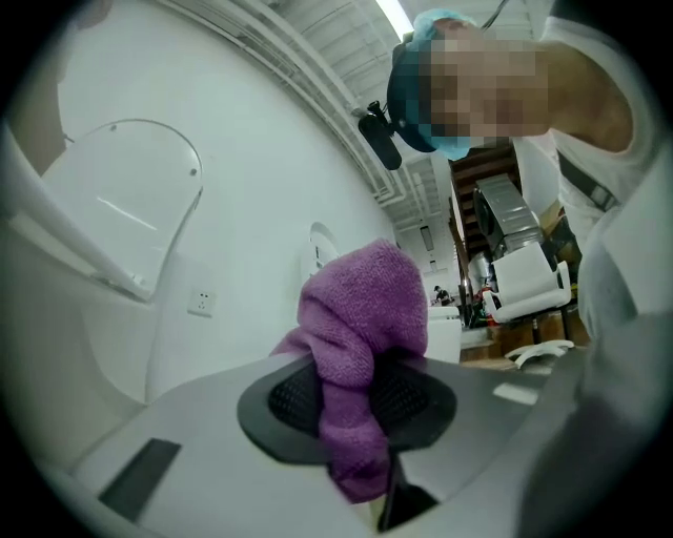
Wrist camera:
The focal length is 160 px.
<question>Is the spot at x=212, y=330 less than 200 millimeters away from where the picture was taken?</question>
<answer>No.</answer>
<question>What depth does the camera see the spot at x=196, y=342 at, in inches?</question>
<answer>14.8</answer>
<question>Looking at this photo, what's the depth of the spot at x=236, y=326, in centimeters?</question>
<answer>49.8</answer>
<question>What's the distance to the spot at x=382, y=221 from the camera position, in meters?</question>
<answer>2.570</answer>
